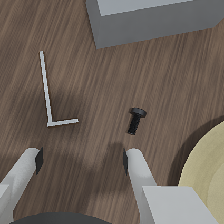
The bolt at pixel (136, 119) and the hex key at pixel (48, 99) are 87 mm apart.
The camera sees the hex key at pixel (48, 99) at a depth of 203 mm.
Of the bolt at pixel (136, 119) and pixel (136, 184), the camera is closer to pixel (136, 184).
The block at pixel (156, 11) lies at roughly 185 mm from the camera.
